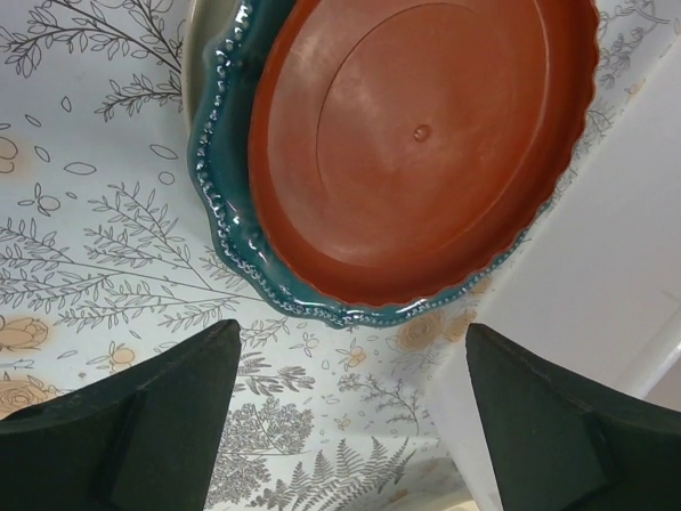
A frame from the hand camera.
How far does the TCP still need to travel forward to reach the level of the red-brown plate @ (416, 124)?
Answer: Approximately 103 mm.
On which side, left or right, of the fingers is the red-brown plate @ (416, 124)?
Answer: Right.
Straight-line distance, gripper fingertips to the teal plate @ (234, 57)?
Answer: Approximately 100 mm.
